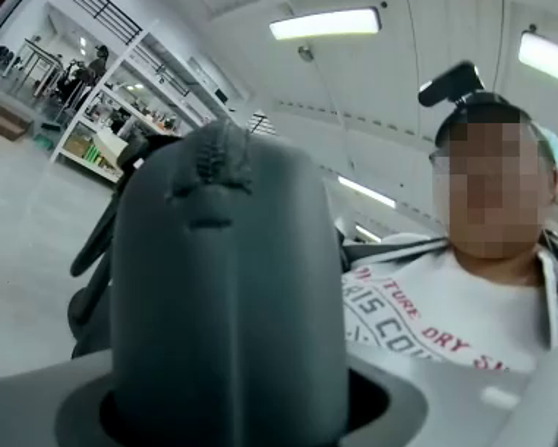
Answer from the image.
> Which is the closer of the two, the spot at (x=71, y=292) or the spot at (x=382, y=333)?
The spot at (x=382, y=333).
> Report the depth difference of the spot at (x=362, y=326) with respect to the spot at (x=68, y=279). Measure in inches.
-25 inches.
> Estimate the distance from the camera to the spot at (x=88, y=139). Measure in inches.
82 inches.
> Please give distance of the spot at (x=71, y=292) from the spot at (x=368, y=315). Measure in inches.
55 inches.
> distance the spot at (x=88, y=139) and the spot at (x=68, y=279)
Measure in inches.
87 inches.
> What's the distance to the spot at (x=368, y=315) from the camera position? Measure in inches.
10 inches.
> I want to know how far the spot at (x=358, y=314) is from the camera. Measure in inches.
11 inches.
